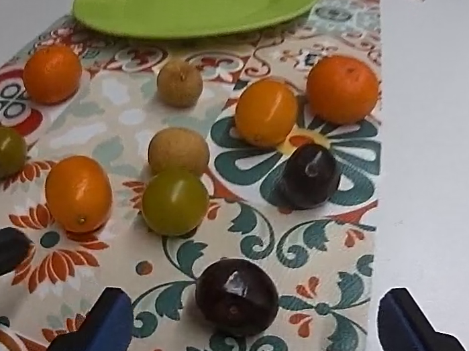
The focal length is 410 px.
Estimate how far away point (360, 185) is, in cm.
20.1
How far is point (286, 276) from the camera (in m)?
0.165
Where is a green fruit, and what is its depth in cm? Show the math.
Location: (176, 197)
Opposite edges: (161, 235), (187, 170)
Size in pixels = √((187 − 161)² + (235 − 170)²) = 70 px
True size ≈ 2.9 cm
Distance = focal length × true size / size in pixels = 410 × 2.9 / 70 = 17.0 cm
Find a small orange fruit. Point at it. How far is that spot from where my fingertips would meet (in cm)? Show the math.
Where the fingertips would meet: at (259, 293), depth ≈ 12.9 cm
Small orange fruit: at (341, 86), depth ≈ 21.3 cm
Forward = object depth − fingertip depth = 21.3 − 12.9 = 8.4 cm
Right of the fingertips ≈ 4.4 cm
Down from the fingertips ≈ -8.6 cm
Straight-line distance = √(forward² + right² + down²) = √(8.4² + 4.4² + (-8.6)²) = 12.8 cm
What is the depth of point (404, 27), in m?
0.336
